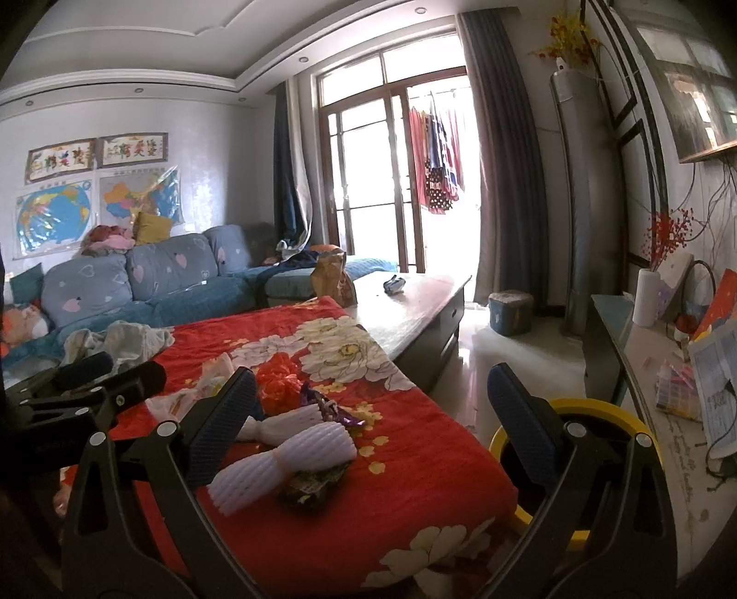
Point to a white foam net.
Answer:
(285,460)

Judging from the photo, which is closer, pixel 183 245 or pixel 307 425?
pixel 307 425

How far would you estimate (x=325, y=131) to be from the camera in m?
2.761

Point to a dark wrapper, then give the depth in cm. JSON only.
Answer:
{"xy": [308, 488], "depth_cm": 20.2}

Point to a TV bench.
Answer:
(645,349)

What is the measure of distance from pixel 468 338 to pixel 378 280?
70.8cm

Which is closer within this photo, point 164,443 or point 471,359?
point 164,443

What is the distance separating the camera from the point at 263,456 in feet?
0.718

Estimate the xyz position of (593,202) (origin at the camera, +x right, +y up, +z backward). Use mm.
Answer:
(1334, 542, -1235)

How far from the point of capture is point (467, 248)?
2.768 m

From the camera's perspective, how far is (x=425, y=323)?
3.382 feet

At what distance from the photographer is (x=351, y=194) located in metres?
2.886

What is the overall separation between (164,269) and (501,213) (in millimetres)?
2885

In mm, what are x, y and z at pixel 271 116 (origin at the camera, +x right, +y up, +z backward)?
(-1258, 2271, -2998)

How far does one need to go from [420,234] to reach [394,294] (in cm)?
134.0

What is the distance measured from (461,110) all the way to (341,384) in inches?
114.77

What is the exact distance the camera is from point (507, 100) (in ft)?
5.032

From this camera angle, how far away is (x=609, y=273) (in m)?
1.306

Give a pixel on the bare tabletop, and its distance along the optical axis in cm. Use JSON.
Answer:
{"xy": [414, 304], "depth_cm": 125.9}

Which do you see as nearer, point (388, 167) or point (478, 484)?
point (478, 484)

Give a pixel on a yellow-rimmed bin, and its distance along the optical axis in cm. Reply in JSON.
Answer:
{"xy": [599, 415], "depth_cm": 30.2}

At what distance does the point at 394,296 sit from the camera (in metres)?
1.410
